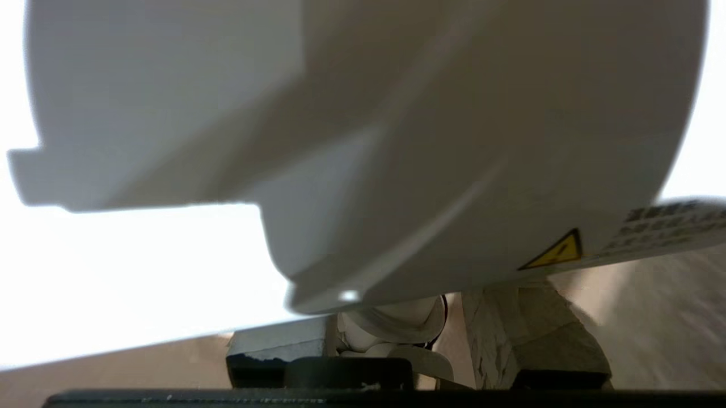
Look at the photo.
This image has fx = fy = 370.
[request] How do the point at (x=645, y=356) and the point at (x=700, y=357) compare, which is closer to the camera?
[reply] The point at (x=700, y=357)
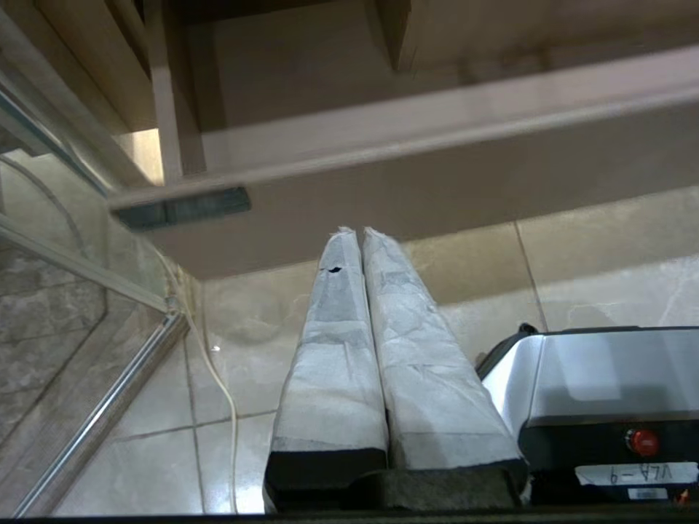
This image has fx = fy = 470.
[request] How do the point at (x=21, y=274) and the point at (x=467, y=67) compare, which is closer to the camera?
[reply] The point at (x=467, y=67)
